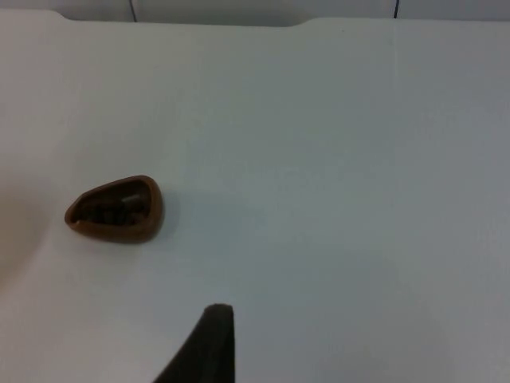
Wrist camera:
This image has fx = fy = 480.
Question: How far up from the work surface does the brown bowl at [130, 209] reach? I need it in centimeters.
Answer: 2.2 cm

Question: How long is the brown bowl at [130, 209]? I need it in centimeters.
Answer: 9.5 cm

